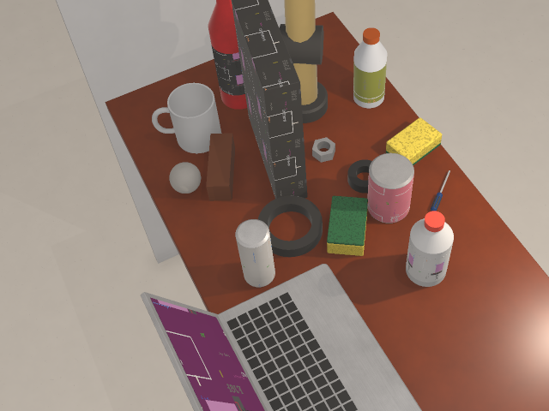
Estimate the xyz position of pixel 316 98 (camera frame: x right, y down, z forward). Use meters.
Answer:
(0.081, -0.205, 1.482)

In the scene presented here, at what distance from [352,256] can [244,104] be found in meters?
0.394

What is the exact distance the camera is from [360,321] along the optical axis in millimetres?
1239

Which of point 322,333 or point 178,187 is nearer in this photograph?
point 322,333

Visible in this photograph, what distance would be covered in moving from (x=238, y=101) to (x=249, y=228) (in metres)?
0.384

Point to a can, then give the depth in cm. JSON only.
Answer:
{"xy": [256, 253], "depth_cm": 120.5}

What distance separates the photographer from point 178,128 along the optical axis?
1.423 meters

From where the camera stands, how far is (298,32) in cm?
133.4

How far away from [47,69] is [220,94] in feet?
4.871

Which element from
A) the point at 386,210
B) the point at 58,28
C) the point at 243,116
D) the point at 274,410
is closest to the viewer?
the point at 274,410

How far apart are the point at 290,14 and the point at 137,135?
396 millimetres

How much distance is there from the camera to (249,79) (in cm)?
131.4

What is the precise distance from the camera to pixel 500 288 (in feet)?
4.156

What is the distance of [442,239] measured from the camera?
46.67 inches

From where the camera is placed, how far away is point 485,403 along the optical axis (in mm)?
1162

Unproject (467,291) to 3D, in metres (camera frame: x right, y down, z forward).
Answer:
(0.315, 0.140, 1.268)

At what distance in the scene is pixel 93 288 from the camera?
227.9 cm

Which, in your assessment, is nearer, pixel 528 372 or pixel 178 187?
pixel 528 372
